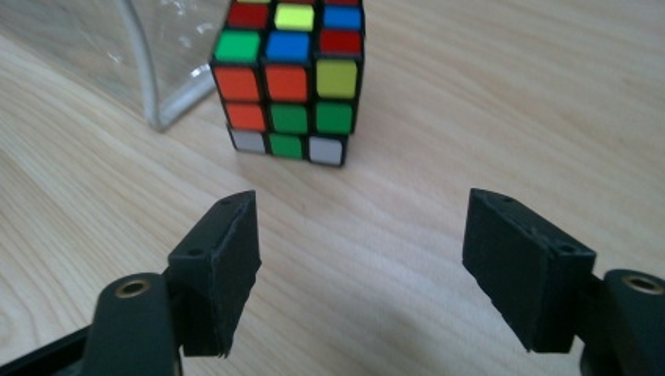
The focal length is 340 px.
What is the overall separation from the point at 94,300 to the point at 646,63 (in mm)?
329

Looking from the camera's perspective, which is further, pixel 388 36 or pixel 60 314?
pixel 388 36

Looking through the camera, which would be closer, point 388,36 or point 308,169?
point 308,169

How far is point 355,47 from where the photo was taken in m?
0.122

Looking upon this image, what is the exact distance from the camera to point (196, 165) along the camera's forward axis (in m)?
0.164

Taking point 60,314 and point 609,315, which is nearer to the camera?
point 609,315

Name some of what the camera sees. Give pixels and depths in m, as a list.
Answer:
- puzzle cube (287,77): 0.124 m

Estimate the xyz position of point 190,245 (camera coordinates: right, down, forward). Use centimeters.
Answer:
(-2.8, 1.1, 6.8)

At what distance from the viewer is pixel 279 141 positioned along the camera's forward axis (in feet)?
0.509

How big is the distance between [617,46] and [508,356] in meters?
0.229

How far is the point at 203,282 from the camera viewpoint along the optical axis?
0.211ft

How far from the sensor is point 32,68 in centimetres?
20.2

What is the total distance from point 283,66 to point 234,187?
6.3 centimetres

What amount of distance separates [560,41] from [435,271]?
19.8 centimetres

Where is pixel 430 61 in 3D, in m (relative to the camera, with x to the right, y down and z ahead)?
(0.062, -0.080, 0.213)

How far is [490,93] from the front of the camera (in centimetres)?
19.8

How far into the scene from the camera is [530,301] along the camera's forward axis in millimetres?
70

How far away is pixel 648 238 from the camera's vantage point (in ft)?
0.483
